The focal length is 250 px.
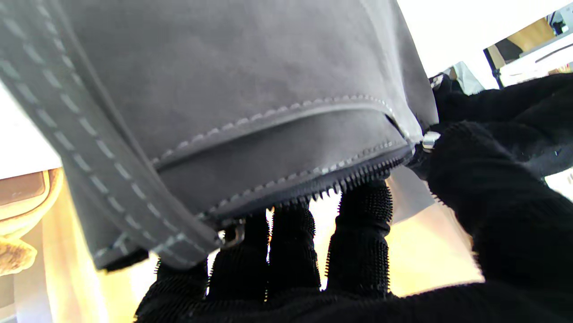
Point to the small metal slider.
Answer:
[431, 140]

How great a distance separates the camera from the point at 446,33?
0.430m

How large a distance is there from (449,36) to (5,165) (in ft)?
2.410

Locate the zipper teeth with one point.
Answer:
[348,179]

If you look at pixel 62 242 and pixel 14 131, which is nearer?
pixel 14 131

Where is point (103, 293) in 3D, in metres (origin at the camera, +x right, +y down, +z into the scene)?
(-0.273, 0.198, 0.363)

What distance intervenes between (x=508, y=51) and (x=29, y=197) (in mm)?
1829

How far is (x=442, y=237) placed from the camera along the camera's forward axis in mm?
861

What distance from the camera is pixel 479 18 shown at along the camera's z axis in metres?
0.413

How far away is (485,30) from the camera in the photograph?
1.587ft

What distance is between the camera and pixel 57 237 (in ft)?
1.200

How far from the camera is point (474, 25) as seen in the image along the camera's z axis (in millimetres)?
441

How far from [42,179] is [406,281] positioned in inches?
34.23

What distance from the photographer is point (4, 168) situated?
0.336 m

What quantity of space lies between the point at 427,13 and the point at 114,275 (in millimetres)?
600

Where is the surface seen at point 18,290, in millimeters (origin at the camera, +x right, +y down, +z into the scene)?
(-361, 175, 323)

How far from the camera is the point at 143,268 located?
401 millimetres

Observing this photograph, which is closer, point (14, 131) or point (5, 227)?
point (14, 131)
